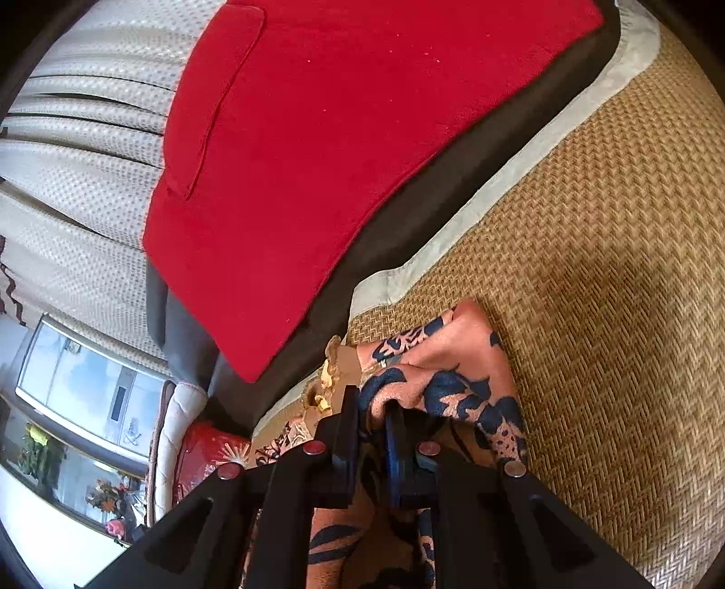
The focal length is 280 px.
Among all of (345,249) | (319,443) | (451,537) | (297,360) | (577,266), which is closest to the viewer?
(451,537)

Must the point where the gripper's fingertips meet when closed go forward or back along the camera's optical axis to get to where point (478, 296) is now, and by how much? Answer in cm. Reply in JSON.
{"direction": "forward", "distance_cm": 5.3}

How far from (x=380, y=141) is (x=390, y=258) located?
0.14 metres

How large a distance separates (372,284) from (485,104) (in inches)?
9.11

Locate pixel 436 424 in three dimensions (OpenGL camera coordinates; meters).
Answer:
(0.029, -0.044, -0.105)

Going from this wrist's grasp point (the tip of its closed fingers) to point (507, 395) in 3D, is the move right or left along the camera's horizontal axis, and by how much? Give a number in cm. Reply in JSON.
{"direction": "right", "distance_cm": 6.6}

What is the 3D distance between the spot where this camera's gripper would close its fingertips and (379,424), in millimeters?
27

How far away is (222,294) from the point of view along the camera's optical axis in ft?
1.52

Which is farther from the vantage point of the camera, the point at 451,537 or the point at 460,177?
the point at 460,177

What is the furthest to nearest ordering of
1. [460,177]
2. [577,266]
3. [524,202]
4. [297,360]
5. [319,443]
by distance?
[297,360] → [460,177] → [524,202] → [577,266] → [319,443]

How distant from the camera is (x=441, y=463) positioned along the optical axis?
70 millimetres

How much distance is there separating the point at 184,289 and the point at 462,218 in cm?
55.5

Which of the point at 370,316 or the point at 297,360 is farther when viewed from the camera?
the point at 297,360

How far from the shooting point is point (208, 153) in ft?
1.11

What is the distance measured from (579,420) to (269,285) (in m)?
0.41

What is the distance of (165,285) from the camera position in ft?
1.90

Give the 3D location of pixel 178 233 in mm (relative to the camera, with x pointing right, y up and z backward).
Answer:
(-368, 164, -441)

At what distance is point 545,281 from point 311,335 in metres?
0.36

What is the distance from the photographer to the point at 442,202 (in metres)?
0.26

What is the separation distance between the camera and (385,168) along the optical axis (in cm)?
26.8

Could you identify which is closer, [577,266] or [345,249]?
[577,266]

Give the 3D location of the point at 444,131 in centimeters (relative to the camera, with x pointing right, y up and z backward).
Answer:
(7.8, 18.4, -22.5)

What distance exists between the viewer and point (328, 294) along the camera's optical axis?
1.258ft

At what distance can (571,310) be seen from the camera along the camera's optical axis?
0.387 feet

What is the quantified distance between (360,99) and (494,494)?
0.34m

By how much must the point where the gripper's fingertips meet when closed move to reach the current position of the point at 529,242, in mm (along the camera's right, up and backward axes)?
(105, 85, -26)

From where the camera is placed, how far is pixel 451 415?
0.10m
